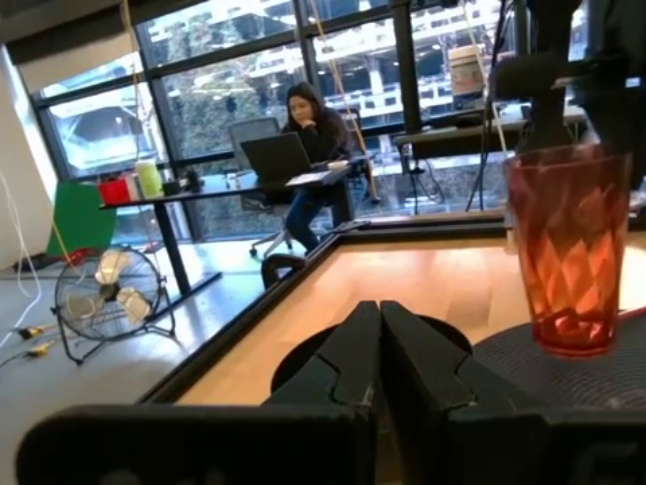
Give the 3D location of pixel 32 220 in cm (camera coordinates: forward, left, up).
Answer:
(413.1, 270.3, 20.6)

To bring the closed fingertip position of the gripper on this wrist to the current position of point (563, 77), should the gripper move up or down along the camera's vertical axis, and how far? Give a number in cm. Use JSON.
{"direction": "up", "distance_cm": 14.1}

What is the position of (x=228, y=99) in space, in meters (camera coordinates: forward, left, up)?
(3.632, 0.781, 1.183)

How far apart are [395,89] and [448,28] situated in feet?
1.78

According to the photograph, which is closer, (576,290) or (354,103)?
(576,290)

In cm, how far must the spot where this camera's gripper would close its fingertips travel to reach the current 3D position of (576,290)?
27.8

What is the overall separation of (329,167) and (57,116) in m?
3.30

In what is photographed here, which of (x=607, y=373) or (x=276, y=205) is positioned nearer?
(x=607, y=373)

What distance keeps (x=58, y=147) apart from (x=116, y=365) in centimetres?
287.3

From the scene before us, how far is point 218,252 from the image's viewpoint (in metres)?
3.79

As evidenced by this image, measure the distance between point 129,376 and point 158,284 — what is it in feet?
2.18

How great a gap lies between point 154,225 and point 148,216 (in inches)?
3.64

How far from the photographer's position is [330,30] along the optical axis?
3.23 metres

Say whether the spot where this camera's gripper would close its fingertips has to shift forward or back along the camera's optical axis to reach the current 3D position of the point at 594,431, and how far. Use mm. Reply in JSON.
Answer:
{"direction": "back", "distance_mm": 76}

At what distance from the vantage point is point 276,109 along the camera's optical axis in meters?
3.53

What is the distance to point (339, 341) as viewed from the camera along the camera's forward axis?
0.263 feet

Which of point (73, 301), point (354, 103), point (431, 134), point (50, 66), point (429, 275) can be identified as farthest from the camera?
point (50, 66)

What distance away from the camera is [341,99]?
3349 millimetres

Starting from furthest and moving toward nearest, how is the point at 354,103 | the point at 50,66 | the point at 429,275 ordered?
1. the point at 50,66
2. the point at 354,103
3. the point at 429,275

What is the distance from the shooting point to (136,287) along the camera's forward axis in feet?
8.61

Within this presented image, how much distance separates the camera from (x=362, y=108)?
3312 millimetres

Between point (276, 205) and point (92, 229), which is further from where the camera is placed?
point (92, 229)

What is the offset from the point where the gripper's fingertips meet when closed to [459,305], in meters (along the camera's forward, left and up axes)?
(0.402, -0.148, -0.054)

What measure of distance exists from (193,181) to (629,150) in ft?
8.03

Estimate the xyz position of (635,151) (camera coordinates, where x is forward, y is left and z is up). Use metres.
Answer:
(0.312, -0.232, 0.067)

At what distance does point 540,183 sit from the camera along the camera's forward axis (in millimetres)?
301

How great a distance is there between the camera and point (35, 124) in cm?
420.4
